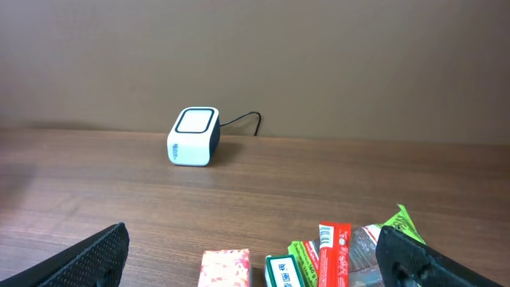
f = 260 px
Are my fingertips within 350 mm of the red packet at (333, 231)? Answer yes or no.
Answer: yes
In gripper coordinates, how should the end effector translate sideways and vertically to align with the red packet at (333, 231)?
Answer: 85 mm right; 128 mm down
